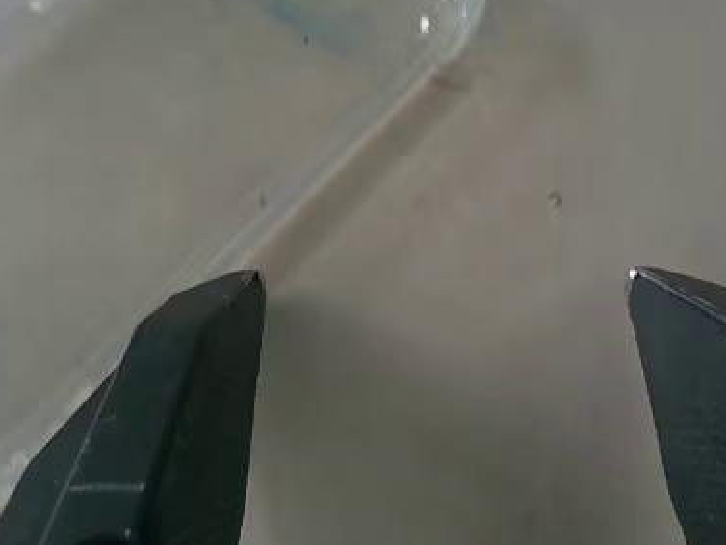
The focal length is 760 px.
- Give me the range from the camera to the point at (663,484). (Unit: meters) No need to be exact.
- About 0.09 meters from the camera.
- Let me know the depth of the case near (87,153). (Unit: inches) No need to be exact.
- 4 inches or so.
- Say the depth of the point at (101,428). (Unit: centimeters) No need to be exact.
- Looks like 6 centimeters.
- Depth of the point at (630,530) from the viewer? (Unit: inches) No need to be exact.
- About 4 inches from the camera.
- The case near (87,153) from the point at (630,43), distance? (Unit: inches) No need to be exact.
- About 3 inches, straight-line.
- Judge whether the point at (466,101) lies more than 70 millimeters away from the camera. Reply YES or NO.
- YES
